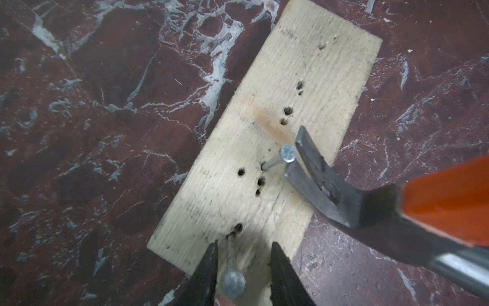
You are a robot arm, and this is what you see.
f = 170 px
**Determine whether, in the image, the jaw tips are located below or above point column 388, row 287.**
above

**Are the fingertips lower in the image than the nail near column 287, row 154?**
yes

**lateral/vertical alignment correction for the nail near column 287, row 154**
1.7 cm to the right and 5.7 cm up

